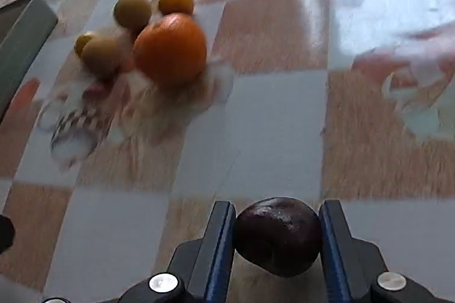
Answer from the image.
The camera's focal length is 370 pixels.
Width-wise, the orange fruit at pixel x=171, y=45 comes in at 1.5 in.
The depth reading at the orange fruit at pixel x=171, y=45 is 6.8 in.
